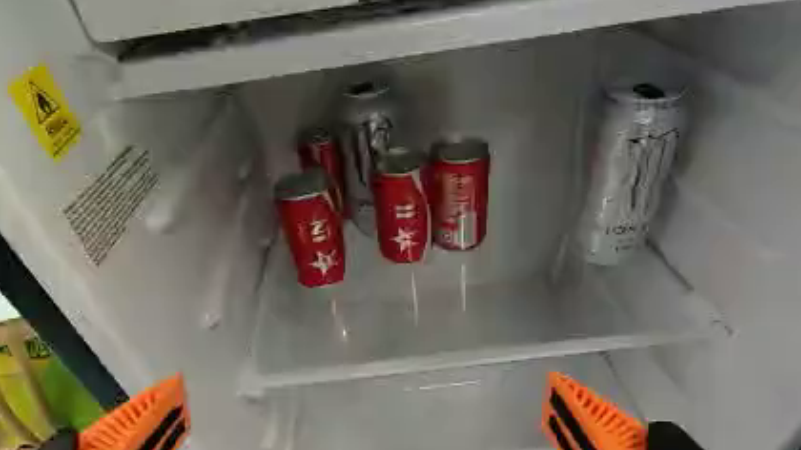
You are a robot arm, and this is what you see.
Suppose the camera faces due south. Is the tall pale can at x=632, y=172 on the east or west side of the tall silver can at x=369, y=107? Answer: west
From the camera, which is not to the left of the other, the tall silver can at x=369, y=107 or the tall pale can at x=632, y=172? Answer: the tall pale can
